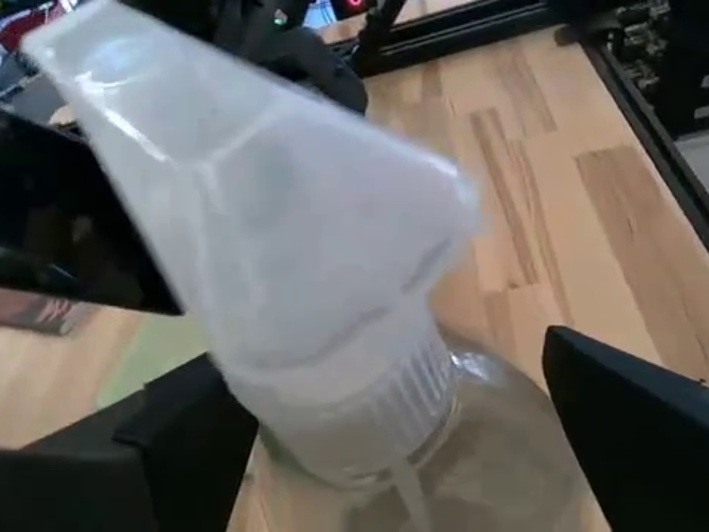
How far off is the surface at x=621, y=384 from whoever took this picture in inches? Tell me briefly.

Roughly 3 inches.

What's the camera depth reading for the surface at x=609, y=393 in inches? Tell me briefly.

Roughly 3 inches from the viewpoint.

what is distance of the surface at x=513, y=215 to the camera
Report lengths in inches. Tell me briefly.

About 14 inches from the camera.

